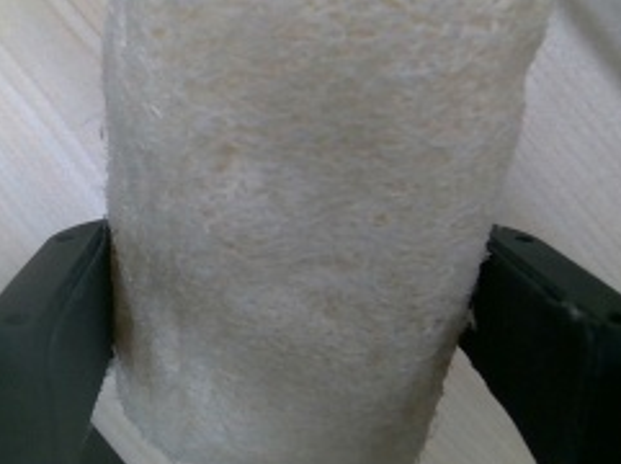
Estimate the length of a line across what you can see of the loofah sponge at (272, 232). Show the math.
Real size ≈ 5.3 cm
Opposite edges: (112, 232), (488, 232)
Size in pixels = 488 - 112 = 376 px
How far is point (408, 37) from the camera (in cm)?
6.0
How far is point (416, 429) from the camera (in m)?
0.087
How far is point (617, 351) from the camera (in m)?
0.066
